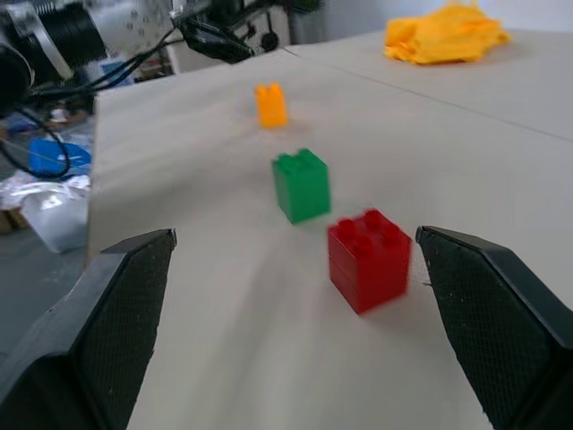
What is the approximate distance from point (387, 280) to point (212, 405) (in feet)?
0.314

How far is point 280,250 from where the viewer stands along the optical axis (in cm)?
22.6

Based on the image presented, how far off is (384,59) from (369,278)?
21.44 inches

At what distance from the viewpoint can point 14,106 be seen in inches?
11.72

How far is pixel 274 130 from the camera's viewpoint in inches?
15.80

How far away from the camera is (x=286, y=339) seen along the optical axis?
0.171 metres

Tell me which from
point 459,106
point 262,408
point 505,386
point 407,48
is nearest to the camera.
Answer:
point 505,386

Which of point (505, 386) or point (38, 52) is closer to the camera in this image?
point (505, 386)

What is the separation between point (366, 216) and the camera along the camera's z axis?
0.178 m

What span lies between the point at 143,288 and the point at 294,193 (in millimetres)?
165

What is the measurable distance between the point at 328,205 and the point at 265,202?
53 millimetres

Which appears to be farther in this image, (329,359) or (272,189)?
(272,189)

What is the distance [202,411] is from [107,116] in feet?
1.696

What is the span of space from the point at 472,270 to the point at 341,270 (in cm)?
10.5

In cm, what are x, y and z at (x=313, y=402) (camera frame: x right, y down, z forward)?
(1.3, 7.6, 14.2)

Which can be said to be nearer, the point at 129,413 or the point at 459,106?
the point at 129,413

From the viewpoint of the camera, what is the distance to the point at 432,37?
0.543 meters

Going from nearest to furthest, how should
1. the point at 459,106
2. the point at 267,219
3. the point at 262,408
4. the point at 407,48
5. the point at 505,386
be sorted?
the point at 505,386 < the point at 262,408 < the point at 267,219 < the point at 459,106 < the point at 407,48

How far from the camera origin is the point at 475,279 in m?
0.075

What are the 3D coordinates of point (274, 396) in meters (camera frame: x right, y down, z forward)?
(-0.003, 0.077, 0.147)

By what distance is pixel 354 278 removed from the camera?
0.543 ft

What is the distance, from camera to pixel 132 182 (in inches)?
13.35

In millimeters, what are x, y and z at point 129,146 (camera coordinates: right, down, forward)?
(-180, -79, 418)
